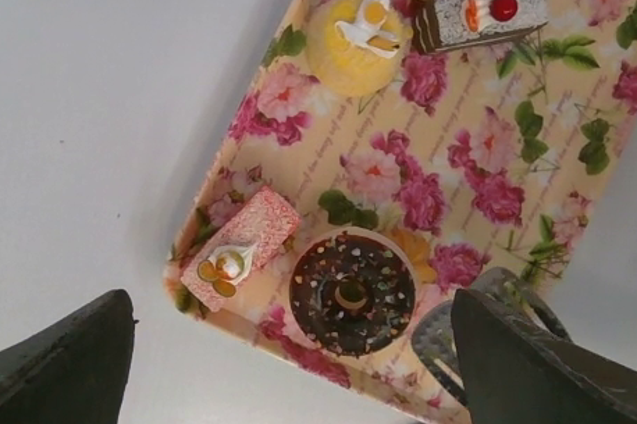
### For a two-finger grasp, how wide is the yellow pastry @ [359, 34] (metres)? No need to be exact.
0.05 m

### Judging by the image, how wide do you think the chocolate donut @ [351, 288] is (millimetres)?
64 mm

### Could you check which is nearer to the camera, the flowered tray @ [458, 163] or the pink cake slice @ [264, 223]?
the pink cake slice

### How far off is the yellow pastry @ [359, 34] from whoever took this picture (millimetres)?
303 mm

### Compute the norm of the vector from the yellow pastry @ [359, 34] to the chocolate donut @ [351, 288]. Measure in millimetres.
129 mm

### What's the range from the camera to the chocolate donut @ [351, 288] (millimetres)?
307 mm

